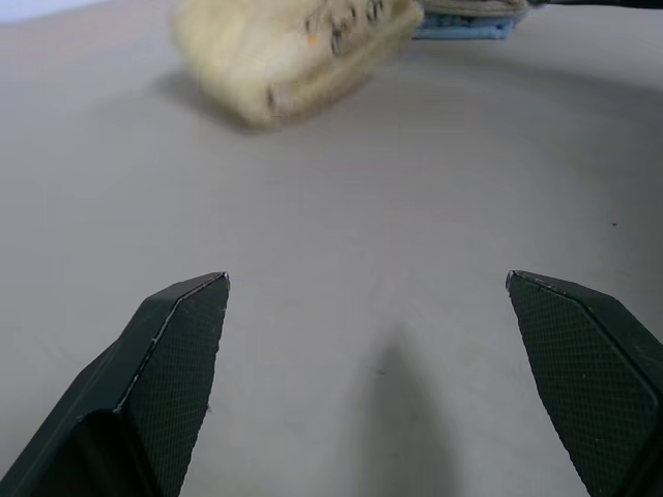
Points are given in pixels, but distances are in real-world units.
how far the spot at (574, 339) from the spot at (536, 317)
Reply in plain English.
The real-world distance between the spot at (574, 339) and the spot at (536, 317) is approximately 15 mm.
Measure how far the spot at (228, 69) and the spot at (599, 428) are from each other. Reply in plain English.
Taking depth into account, the spot at (228, 69) and the spot at (599, 428) are 238 mm apart.
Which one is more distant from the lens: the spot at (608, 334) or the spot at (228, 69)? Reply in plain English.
Measured from the camera, the farther of the spot at (608, 334) and the spot at (228, 69) is the spot at (228, 69).
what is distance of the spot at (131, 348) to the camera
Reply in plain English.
Seen from the camera, the spot at (131, 348) lies at a depth of 65 mm.
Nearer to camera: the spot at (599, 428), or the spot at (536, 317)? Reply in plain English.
Measured from the camera, the closer of the spot at (599, 428) and the spot at (536, 317) is the spot at (599, 428).
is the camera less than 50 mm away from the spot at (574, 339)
no
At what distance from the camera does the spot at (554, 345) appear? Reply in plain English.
The depth of the spot at (554, 345) is 82 mm.
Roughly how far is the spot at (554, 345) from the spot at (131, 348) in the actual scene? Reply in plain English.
Measured point to point, the spot at (554, 345) and the spot at (131, 348) are 79 mm apart.
